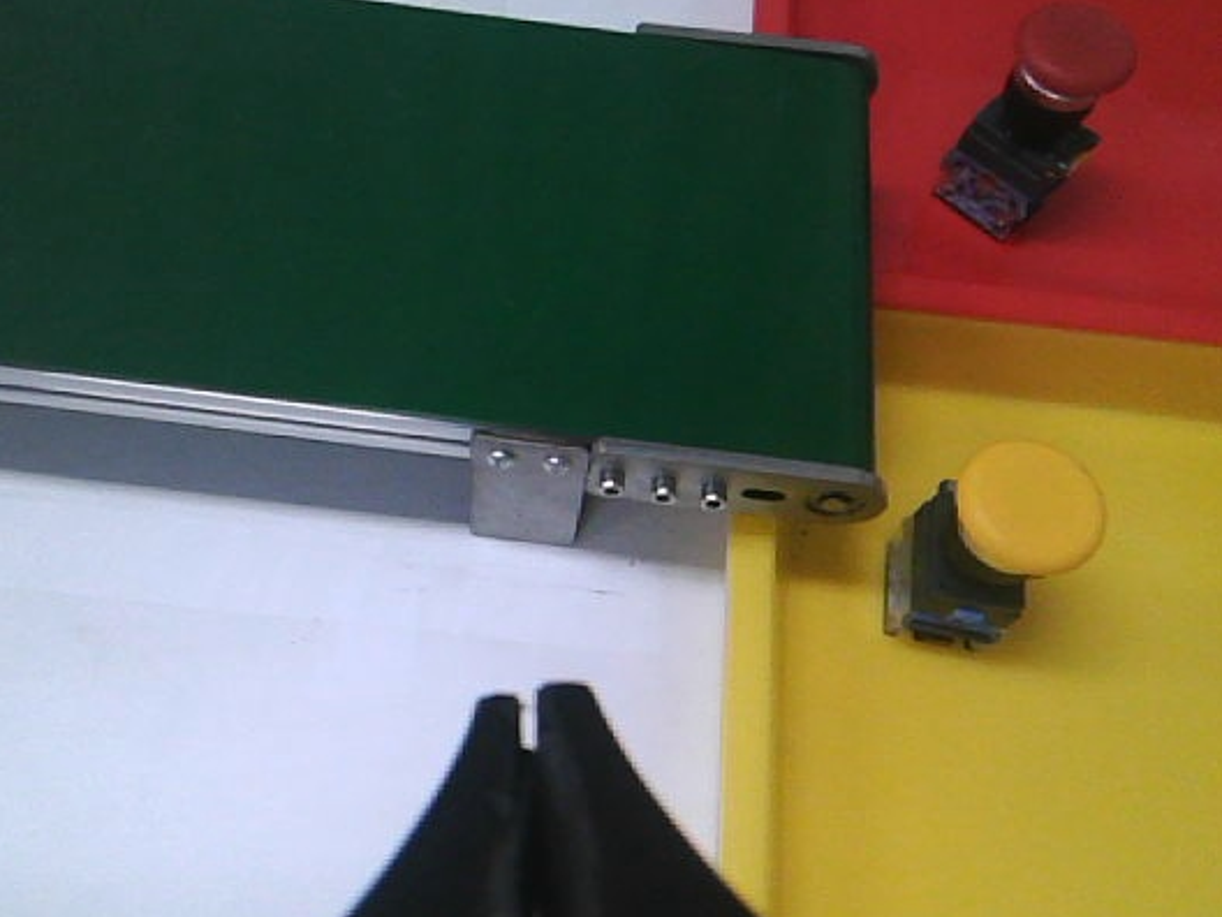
1. For a grab at the centre of this view, which way should the robot correct to get the yellow tray @ (1012, 837), right or left?
right
2. To shove the yellow button @ (1033, 512) toward the middle of the image, which side of it do you press on, right or left?
right
